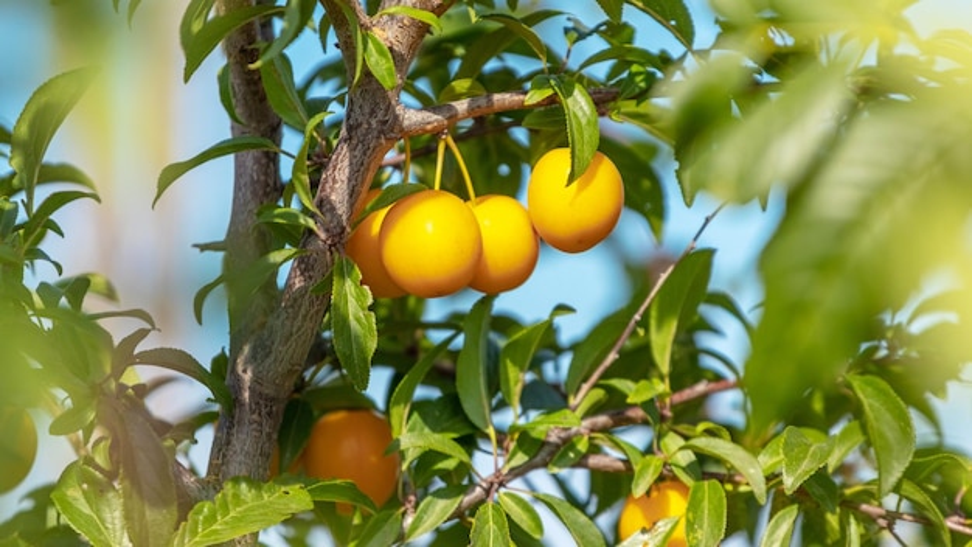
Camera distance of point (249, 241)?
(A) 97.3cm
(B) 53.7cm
(B)
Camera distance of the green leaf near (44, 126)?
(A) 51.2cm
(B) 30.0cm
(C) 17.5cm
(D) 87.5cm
(A)
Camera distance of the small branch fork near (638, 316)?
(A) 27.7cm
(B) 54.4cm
(B)
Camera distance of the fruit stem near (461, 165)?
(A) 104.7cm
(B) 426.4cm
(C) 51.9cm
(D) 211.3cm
(C)
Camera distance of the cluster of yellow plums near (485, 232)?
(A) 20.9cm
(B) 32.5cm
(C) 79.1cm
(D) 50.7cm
(D)
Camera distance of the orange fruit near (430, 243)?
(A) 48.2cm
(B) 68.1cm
(A)
